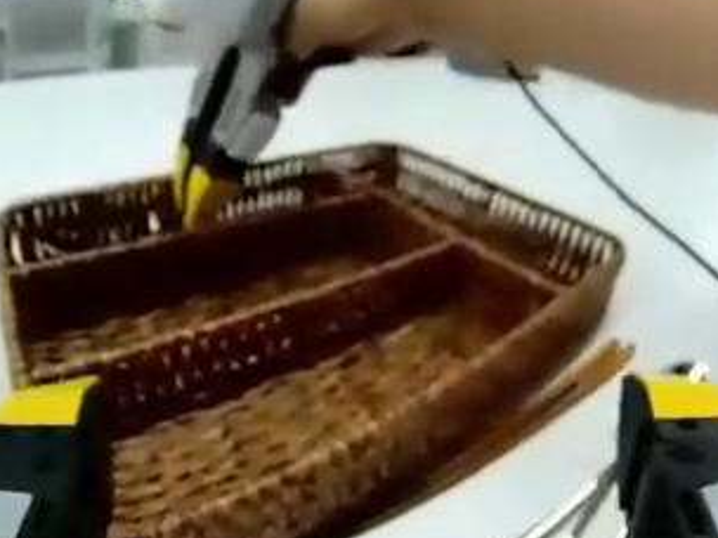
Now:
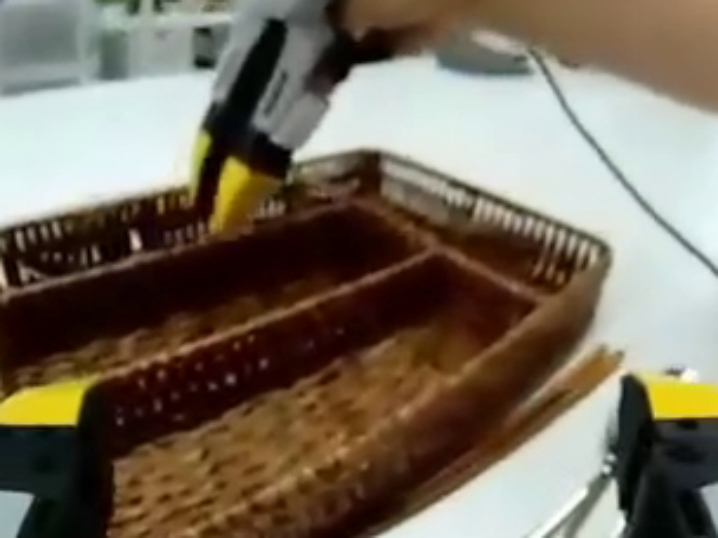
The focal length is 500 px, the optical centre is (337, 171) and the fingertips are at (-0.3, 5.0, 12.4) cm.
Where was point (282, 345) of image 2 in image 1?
[304, 326]
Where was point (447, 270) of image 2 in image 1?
[465, 259]
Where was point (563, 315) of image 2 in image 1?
[577, 308]
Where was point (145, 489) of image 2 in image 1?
[164, 467]
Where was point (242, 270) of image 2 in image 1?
[262, 252]
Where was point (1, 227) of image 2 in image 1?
[18, 203]
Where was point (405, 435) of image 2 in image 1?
[430, 414]
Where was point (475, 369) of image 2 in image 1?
[500, 351]
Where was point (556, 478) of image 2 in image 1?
[569, 468]
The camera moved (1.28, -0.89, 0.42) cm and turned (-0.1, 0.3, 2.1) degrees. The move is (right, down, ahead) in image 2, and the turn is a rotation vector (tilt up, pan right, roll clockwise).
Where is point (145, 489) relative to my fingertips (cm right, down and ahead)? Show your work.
Match in image 1: (164, 467)
Lens distortion: too large to triangulate
Estimated depth ≈ 16.5 cm
Right of the camera ≈ -8.0 cm
Down from the camera ≈ 13.2 cm
Offset = (right, down, depth) − fingertips = (-8.0, 13.2, 16.5) − (-0.3, 5.0, 12.4) = (-7.7, 8.2, 4.1) cm
Would the fingertips close on that exact spot? no
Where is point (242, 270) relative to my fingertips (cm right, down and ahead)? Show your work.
Match in image 1: (262, 252)
Lens distortion: too large to triangulate
Estimated depth ≈ 30.8 cm
Right of the camera ≈ -6.0 cm
Down from the camera ≈ 6.3 cm
Offset = (right, down, depth) − fingertips = (-6.0, 6.3, 30.8) − (-0.3, 5.0, 12.4) = (-5.7, 1.3, 18.4) cm
Would the fingertips close on that exact spot? no
